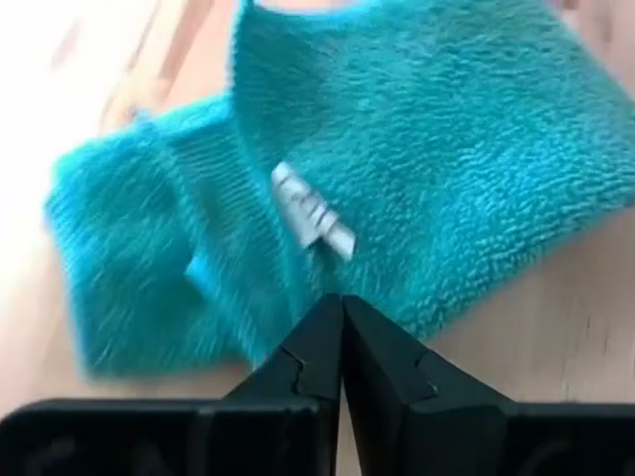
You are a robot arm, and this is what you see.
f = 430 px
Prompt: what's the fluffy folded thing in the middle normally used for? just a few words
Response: drying or wiping things

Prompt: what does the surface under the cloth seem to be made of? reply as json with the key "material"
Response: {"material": "wood"}

Prompt: Tell me the actual length of the white tag @ (312, 221).
Response: About 3.4 cm

Prompt: depth of the white tag @ (312, 221)
Response: About 12.2 cm

Prompt: I'm curious how wide the white tag @ (312, 221) is.
Response: About 1.3 cm

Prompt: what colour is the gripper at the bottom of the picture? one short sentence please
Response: the gripper is black.

